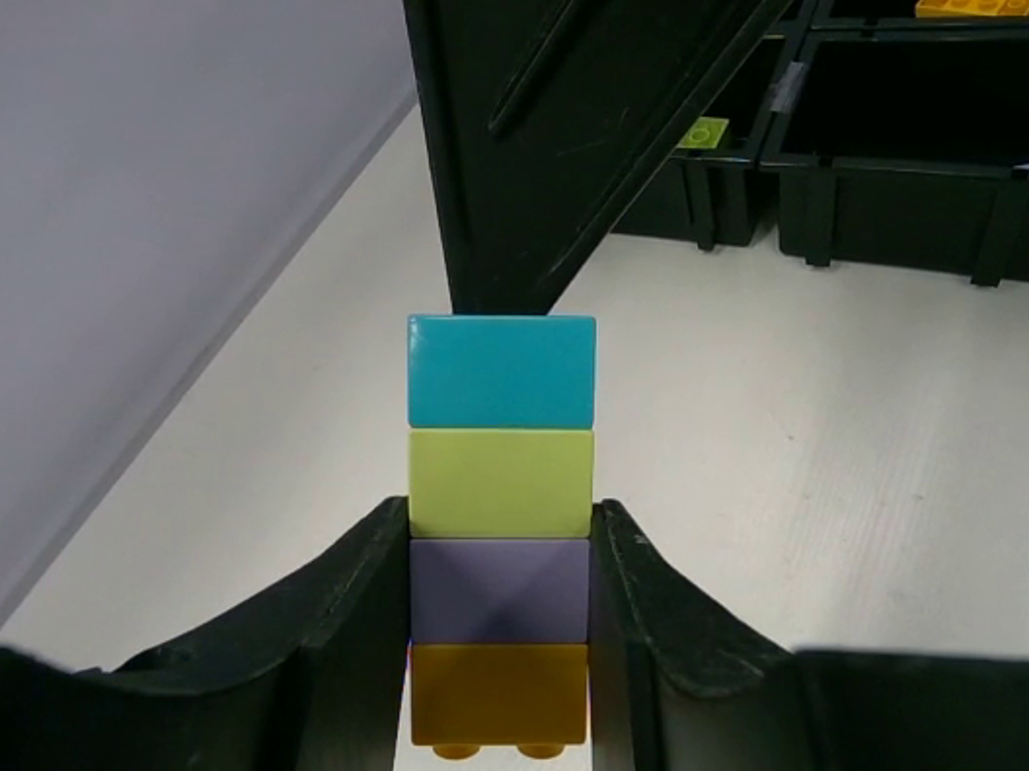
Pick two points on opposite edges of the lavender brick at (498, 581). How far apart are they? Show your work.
Real span ≈ 1.7 cm
Endpoints: (498, 540), (498, 641)
Span in the image = 641 − 540 = 101 px
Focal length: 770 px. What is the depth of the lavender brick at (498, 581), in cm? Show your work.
Distance = focal length × real span ÷ span in the image = 770 × 1.7 ÷ 101 = 13.0 cm
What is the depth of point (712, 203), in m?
0.45
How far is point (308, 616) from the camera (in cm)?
9.0
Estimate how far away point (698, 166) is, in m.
0.43
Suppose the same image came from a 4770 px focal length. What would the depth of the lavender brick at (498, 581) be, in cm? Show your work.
Distance = focal length × real span ÷ span in the image = 4770 × 1.7 ÷ 101 = 80.3 cm
